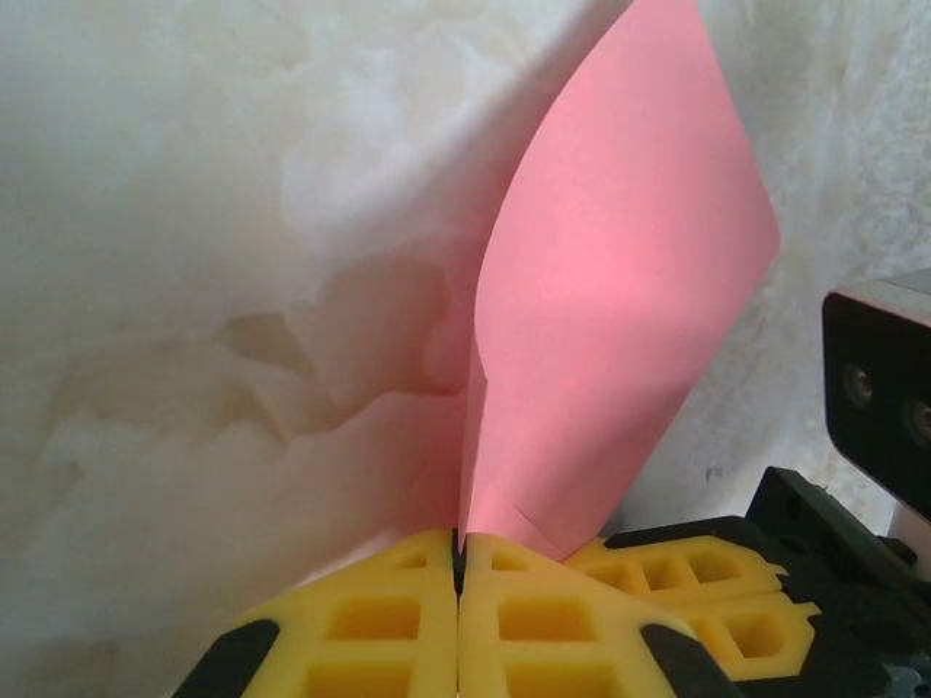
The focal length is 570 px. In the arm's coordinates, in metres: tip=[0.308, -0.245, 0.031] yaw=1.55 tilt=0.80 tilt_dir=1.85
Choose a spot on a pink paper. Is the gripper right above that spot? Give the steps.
Pink paper: at (634, 239)
Going straight down, the gripper lands at: (397, 524)
Gap right in the image: about 0.064 m
Gap up in the image: about 0.049 m
Image right, in the arm's axes = (cos(yaw), sin(yaw)) = (cos(1.55), sin(1.55)) = (0.021, 1.000)
Image up, in the arm's axes = (-sin(yaw), cos(yaw)) = (-1.000, 0.021)
Move = gap right * image right + gap up * image up = 0.064 * (0.021, 1.000) + 0.049 * (-1.000, 0.021) = (-0.048, 0.065) m
Target = tip + move = (0.308, -0.245) + (-0.048, 0.065) = (0.260, -0.180) m
Distance to move = sqrt((-0.048)^2 + 0.065^2) = 0.081 m
Lined up (within 0.02 m)? 0.081 >= 0.02, so no
